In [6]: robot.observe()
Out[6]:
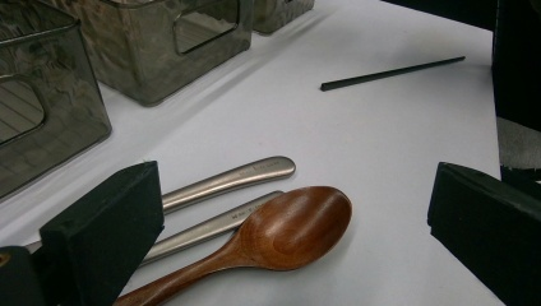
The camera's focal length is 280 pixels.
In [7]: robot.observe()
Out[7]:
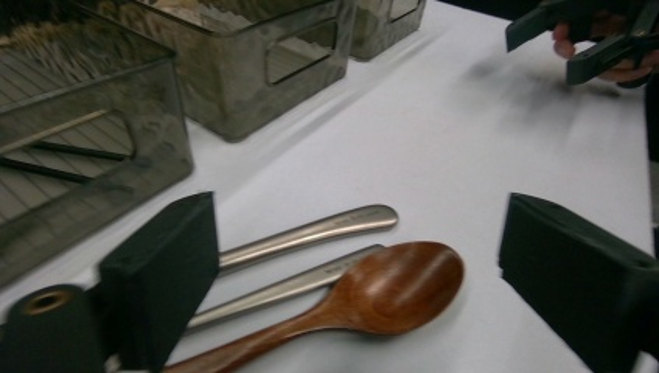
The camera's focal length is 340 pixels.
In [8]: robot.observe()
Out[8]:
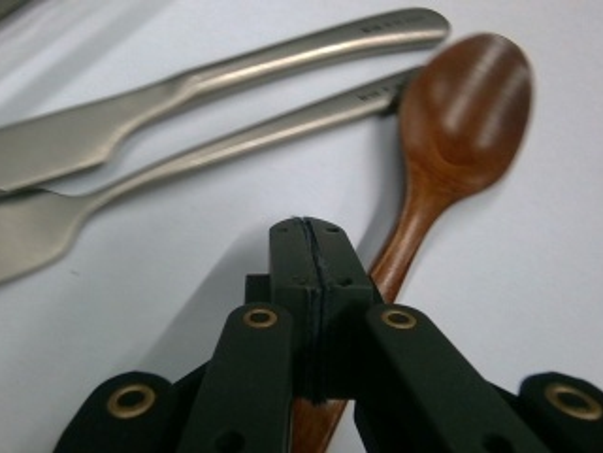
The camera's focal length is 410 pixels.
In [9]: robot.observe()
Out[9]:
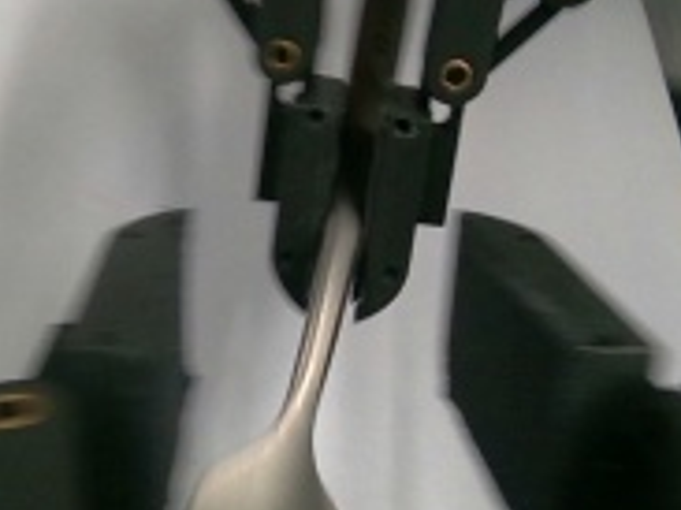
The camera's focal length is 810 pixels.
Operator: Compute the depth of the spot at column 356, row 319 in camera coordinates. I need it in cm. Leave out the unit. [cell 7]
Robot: 14.8
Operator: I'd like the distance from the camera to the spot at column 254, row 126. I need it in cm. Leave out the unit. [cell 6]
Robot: 22.2
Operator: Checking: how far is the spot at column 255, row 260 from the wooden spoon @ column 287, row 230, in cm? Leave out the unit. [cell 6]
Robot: 2.2
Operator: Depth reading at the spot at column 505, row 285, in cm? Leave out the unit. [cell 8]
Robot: 12.8
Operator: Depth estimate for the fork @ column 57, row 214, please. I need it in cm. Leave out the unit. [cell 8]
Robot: 10.5
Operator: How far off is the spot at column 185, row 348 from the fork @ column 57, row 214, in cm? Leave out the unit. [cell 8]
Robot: 5.0
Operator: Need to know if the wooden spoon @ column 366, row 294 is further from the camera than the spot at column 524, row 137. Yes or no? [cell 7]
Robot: no
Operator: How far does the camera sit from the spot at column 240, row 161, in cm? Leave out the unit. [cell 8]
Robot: 12.5
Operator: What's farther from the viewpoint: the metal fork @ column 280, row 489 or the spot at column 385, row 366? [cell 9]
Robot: spot at column 385, row 366
